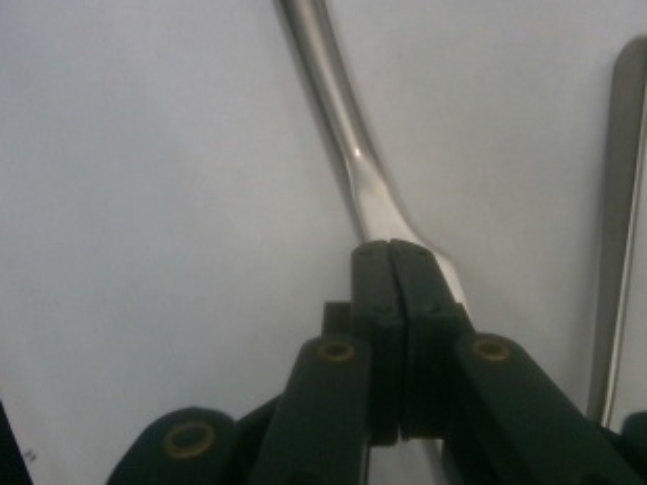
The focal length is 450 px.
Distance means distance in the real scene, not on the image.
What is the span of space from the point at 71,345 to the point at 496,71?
0.144 metres

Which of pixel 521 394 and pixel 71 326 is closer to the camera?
pixel 521 394

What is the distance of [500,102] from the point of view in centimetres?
13.1

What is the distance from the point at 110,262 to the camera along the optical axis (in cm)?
12.9

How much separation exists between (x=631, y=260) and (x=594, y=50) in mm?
65

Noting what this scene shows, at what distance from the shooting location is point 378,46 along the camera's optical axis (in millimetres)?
137

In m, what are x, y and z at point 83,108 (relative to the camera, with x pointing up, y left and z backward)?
(0.040, 0.072, -0.139)

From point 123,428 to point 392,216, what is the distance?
91mm

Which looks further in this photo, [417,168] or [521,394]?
[417,168]

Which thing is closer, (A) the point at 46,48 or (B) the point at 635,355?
(B) the point at 635,355

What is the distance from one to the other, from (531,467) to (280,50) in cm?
12.9

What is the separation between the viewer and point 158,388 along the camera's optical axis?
0.398 feet

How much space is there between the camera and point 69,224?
0.132 m

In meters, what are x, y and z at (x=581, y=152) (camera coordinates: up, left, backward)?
(0.026, -0.075, -0.126)

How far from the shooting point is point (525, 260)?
0.398 ft

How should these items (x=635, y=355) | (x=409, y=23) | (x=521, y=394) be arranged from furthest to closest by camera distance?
(x=409, y=23)
(x=635, y=355)
(x=521, y=394)

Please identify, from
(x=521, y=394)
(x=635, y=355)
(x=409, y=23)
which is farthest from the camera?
(x=409, y=23)

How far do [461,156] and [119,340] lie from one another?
0.108 metres

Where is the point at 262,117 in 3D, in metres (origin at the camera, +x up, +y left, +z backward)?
(0.037, 0.018, -0.135)

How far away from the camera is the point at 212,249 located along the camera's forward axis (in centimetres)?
12.8

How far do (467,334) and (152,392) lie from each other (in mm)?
87

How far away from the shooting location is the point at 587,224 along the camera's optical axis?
122 mm

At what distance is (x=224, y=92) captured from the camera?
13.7 cm
